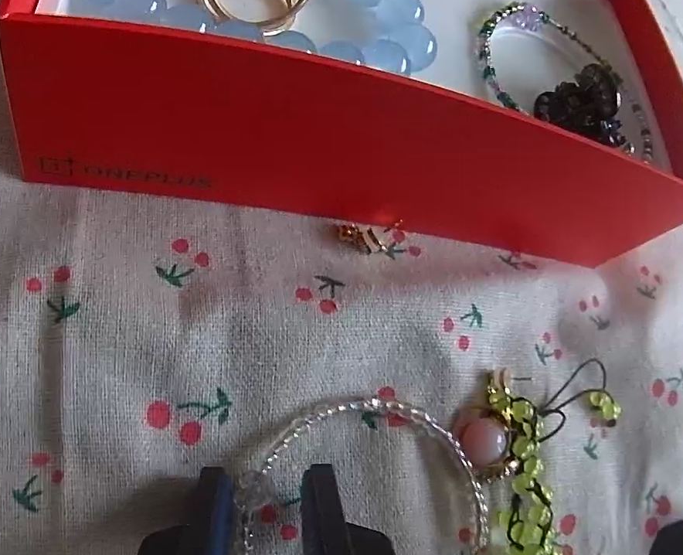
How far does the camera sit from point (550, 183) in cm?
13.2
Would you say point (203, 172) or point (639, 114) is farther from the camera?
point (639, 114)
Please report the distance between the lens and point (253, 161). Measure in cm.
12.1
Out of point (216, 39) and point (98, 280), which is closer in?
point (216, 39)
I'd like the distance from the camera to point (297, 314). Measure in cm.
13.3
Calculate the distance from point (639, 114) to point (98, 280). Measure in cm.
16.4
